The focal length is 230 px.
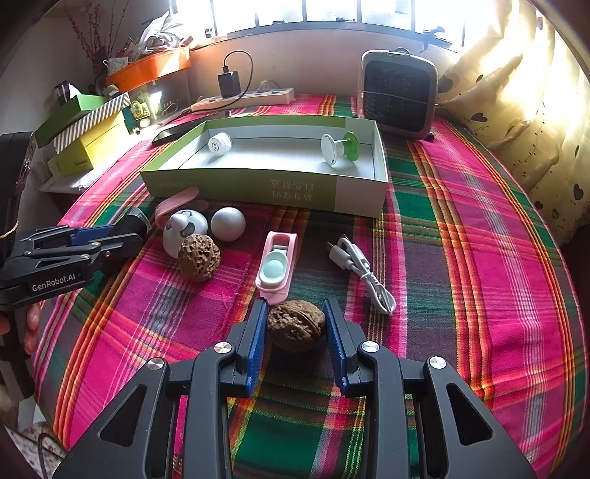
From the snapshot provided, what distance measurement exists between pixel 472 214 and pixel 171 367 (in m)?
0.26

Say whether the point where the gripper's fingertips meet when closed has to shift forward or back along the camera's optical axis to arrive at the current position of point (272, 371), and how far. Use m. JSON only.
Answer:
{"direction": "back", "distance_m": 0.022}

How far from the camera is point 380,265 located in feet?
0.48

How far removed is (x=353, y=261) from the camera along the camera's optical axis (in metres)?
0.14

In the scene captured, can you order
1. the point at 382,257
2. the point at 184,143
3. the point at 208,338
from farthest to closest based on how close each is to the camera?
the point at 184,143 → the point at 382,257 → the point at 208,338

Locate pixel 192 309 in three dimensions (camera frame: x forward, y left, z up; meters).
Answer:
(0.133, 0.065, -0.041)

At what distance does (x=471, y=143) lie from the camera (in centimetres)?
30.5

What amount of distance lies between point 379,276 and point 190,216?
143mm

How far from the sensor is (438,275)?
0.14 metres

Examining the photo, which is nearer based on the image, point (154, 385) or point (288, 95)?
point (154, 385)

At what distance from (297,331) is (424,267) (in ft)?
0.34

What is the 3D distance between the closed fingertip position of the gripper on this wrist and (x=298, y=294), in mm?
11

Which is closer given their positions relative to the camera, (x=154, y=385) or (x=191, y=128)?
(x=154, y=385)

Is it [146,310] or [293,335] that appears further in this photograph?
[146,310]

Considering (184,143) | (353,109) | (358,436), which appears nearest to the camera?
(358,436)

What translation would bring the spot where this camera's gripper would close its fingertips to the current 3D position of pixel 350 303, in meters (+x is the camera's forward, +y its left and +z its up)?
(0.002, -0.033, 0.003)

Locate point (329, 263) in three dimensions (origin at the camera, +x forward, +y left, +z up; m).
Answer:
(0.151, -0.024, -0.011)

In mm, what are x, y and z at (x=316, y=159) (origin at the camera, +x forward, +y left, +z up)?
(239, -26, 97)

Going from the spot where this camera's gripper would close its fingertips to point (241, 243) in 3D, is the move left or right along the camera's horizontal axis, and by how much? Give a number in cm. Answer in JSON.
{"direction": "left", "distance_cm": 4.0}

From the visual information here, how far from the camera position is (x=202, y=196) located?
0.665 ft

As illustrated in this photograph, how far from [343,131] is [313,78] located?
37.9 cm

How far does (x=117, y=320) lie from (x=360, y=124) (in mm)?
320

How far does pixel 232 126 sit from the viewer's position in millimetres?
284

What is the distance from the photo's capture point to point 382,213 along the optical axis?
0.588 feet

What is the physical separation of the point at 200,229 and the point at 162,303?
61 mm

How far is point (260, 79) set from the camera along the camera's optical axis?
1.687ft

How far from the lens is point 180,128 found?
0.36 metres
